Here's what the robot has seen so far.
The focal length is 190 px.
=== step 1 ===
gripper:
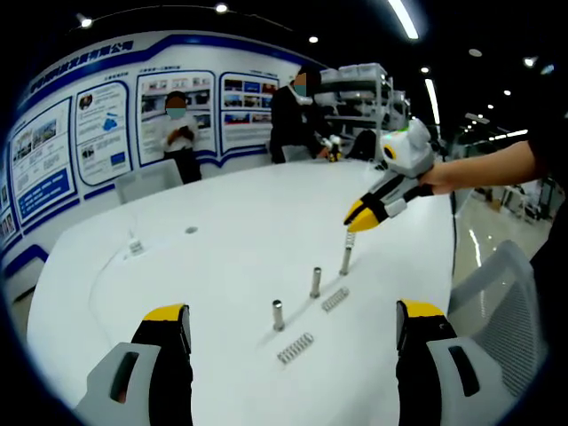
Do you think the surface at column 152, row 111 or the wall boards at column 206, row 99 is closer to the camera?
the surface at column 152, row 111
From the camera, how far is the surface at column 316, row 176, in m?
Estimated at 1.045 metres.
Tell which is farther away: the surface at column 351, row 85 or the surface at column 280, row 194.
I think the surface at column 351, row 85.
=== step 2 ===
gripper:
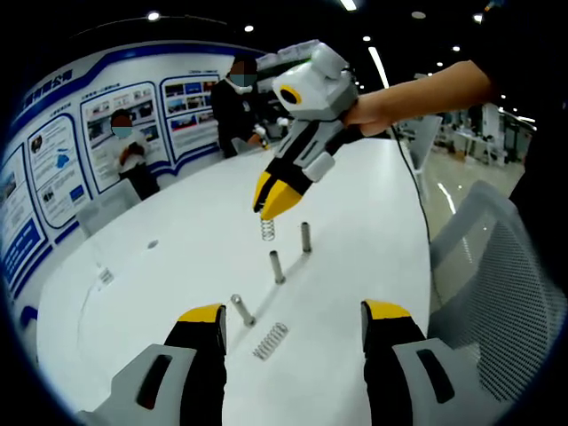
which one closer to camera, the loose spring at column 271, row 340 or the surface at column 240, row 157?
The loose spring at column 271, row 340 is the nearer one.
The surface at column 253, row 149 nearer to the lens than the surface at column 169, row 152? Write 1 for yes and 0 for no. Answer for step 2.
1
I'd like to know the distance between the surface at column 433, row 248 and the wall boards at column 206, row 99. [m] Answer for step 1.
~2.403 metres
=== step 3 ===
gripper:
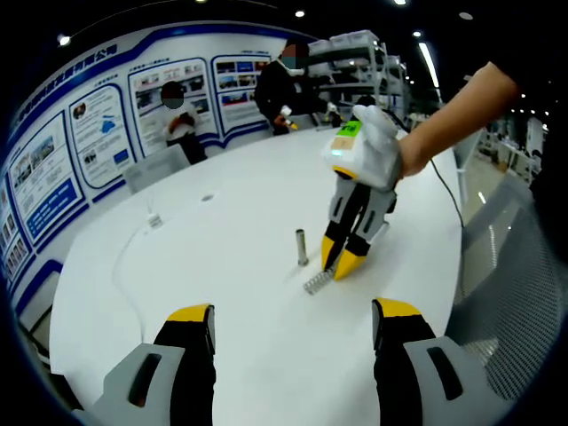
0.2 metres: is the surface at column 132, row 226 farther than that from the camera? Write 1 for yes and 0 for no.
1
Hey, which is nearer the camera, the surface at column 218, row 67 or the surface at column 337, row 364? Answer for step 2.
That's the surface at column 337, row 364.
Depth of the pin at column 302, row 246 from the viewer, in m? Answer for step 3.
Roughly 0.250 metres from the viewpoint.
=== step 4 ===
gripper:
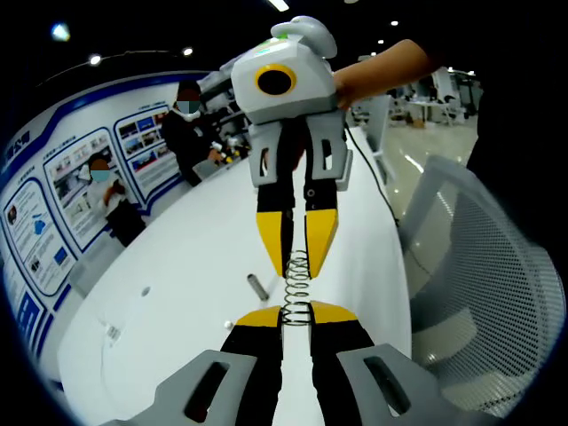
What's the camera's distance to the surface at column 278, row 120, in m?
The camera is 0.145 metres from the surface at column 278, row 120.
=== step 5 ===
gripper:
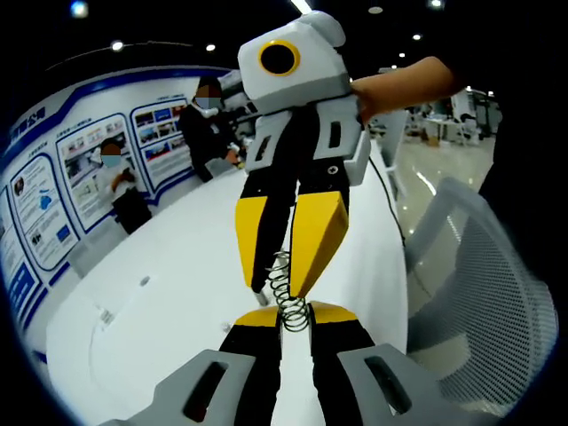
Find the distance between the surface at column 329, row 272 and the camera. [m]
The camera is 0.322 metres from the surface at column 329, row 272.
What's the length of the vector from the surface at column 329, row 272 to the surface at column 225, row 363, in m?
That's roughly 0.292 metres.
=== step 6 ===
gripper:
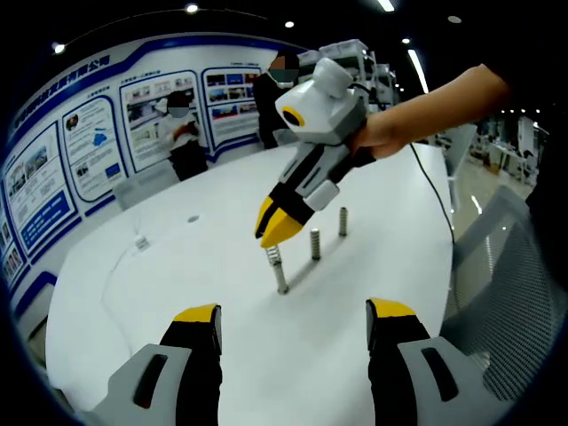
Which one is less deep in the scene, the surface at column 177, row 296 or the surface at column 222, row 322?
the surface at column 222, row 322
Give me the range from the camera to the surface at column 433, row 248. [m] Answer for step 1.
The surface at column 433, row 248 sits about 0.389 metres away.
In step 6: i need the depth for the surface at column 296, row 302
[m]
About 0.241 metres from the camera.
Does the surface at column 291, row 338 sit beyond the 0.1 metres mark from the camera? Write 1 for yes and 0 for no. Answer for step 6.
1
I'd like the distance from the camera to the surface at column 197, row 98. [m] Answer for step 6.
Roughly 1.708 metres.
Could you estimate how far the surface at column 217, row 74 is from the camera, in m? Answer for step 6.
It's 1.749 metres away.
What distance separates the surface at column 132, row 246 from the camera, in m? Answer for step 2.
About 0.416 metres.
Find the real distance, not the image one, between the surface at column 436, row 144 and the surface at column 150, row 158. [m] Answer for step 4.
It's about 4.607 metres.
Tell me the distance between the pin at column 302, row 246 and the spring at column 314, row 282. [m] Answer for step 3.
0.052 metres or so.
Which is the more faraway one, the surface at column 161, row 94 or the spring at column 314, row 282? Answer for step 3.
The surface at column 161, row 94 is farther.
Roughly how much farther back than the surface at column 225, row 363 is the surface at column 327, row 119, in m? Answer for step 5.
It's 0.058 metres farther away.
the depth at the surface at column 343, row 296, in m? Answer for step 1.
0.285 metres from the camera.
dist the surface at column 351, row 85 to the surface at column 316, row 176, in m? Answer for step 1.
Looks like 2.075 metres.
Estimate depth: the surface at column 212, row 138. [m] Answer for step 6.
The depth is 2.053 metres.
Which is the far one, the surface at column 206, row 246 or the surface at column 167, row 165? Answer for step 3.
The surface at column 167, row 165 is farther.
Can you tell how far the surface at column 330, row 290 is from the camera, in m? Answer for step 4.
It's about 0.274 metres away.
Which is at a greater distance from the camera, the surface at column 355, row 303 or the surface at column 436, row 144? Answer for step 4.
The surface at column 436, row 144 is further away.
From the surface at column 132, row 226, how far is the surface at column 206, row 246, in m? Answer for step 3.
0.359 metres or so.
